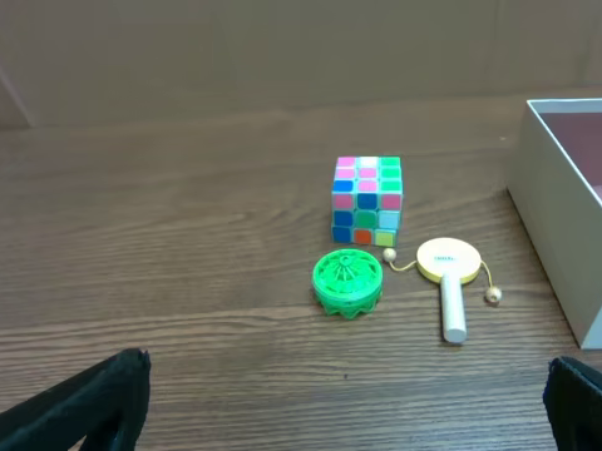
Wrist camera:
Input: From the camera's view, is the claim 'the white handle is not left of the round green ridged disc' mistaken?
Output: no
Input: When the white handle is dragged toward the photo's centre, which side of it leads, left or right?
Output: left
